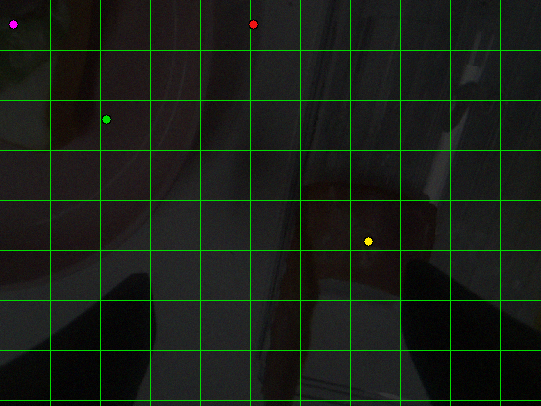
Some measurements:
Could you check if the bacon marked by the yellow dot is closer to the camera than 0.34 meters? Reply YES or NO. YES.
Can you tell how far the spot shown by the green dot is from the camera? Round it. 0.18 meters.
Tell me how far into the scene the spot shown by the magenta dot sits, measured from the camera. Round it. 0.16 meters.
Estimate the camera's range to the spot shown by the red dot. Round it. 0.17 meters.
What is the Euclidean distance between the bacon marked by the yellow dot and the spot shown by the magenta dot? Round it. 0.13 meters.
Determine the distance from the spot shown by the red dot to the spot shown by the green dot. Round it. 0.06 meters.
